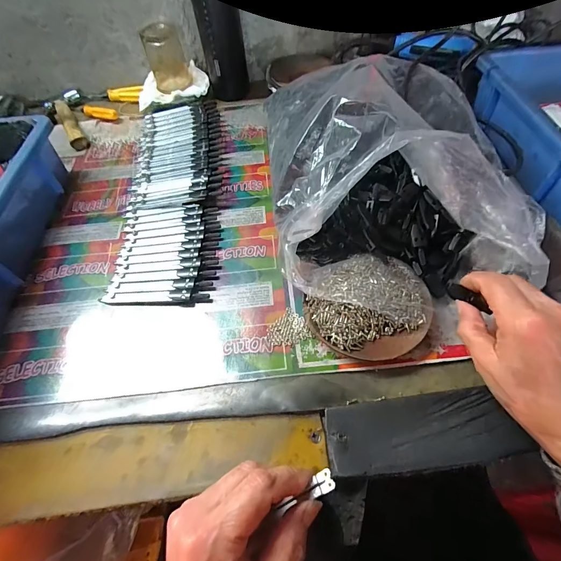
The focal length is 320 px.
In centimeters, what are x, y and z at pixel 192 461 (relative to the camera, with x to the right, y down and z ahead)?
(-6.8, 14.1, 24.8)

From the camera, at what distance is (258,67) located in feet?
1.82

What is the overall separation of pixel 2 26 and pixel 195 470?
65.1 centimetres

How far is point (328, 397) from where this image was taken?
0.27 metres

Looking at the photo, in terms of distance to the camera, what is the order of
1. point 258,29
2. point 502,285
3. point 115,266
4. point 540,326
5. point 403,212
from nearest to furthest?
point 540,326 → point 502,285 → point 403,212 → point 115,266 → point 258,29

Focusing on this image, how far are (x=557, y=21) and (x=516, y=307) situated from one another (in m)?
0.52

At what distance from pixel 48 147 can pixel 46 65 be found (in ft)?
0.79

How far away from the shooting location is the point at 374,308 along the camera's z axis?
0.935ft

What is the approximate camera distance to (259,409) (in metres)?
0.26

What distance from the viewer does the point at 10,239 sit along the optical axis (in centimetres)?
33.0

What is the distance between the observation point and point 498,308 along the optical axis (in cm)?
21.9

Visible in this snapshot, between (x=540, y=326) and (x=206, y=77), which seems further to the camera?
(x=206, y=77)

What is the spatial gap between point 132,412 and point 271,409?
0.386 feet

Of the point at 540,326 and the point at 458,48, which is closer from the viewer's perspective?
the point at 540,326

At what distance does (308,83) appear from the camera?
0.37m

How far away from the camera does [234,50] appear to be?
49.4cm

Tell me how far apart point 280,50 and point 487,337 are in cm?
55.2

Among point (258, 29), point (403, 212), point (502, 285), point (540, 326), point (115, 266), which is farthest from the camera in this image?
point (258, 29)

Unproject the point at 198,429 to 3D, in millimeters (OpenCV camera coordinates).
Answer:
(-67, 122, 261)

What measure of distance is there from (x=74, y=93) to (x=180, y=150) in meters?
0.27

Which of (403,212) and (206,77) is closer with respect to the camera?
(403,212)

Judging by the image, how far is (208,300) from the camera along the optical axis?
0.33 metres

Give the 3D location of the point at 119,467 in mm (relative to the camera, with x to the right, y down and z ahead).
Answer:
(-126, 146, 249)
